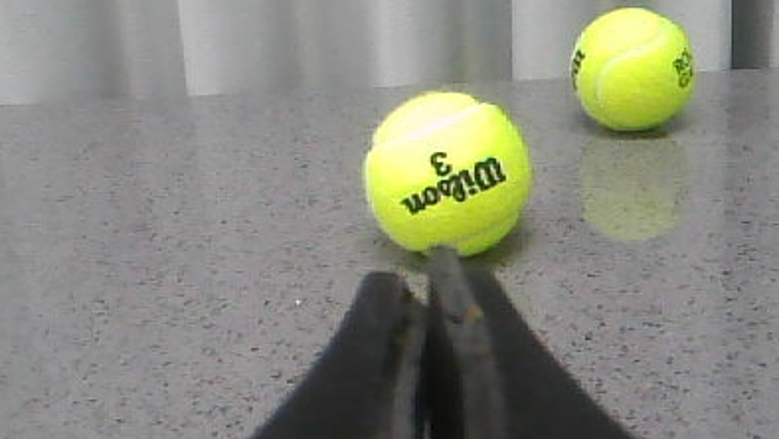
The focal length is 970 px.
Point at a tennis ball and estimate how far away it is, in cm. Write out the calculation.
Position in the image: (447, 173)
Edges: (364, 173), (532, 173)
Apparent size = 532 - 364 = 168 px
True size ≈ 6.8 cm
Distance from the camera = focal length · true size / apparent size = 970 · 6.8 / 168 = 39.3 cm
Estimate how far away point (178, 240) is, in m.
0.44
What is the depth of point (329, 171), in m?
0.52
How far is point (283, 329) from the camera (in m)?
0.35
